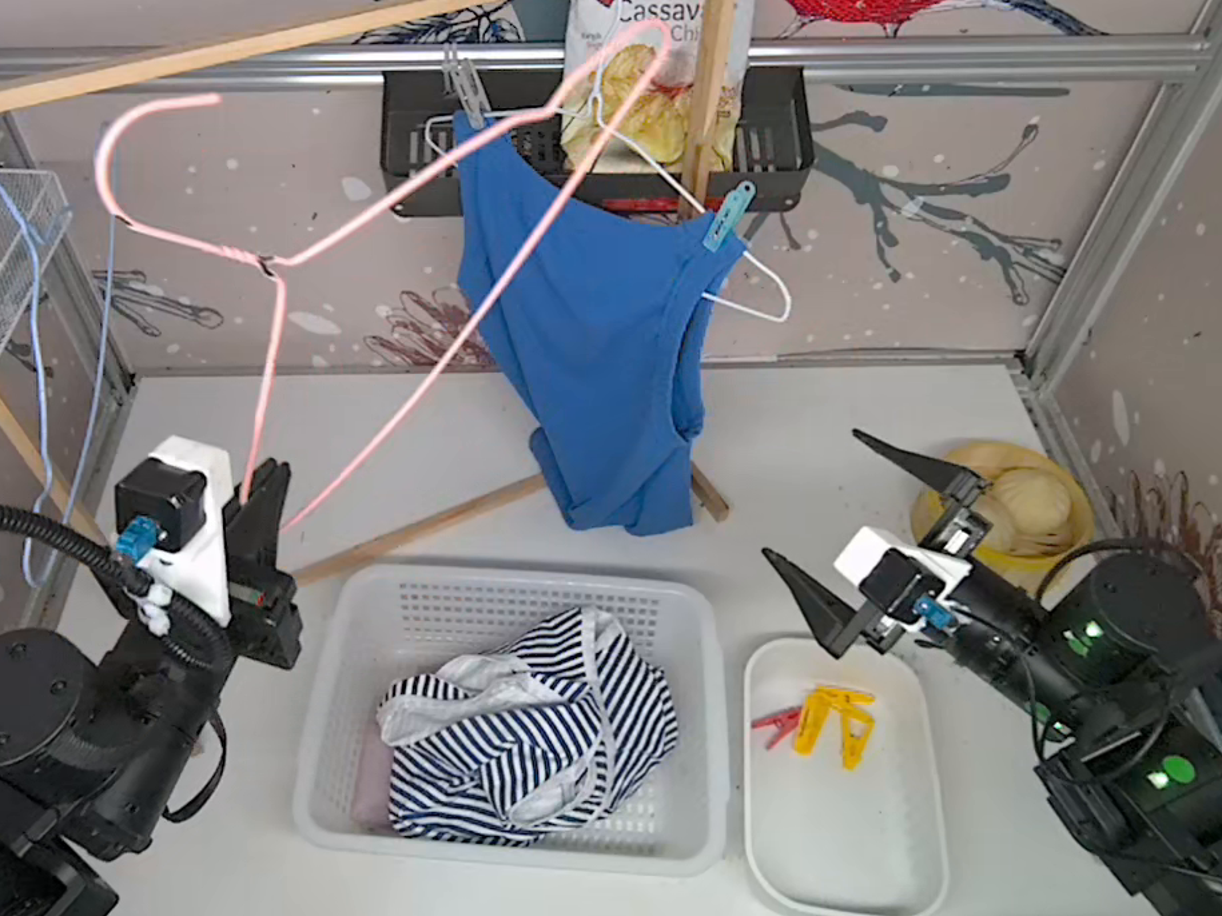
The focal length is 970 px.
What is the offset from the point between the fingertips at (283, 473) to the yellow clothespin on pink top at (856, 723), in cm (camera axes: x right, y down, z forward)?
45.6, 24.9, 37.7
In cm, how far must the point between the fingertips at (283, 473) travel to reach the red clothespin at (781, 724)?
58.2
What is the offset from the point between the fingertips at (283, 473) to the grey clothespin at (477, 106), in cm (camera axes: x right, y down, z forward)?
9.7, -30.3, 25.9
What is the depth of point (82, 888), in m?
0.413
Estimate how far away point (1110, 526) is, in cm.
114.4
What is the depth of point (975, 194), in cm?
112.9
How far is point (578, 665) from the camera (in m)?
0.855
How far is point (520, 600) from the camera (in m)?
0.932
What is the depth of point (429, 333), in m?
1.248
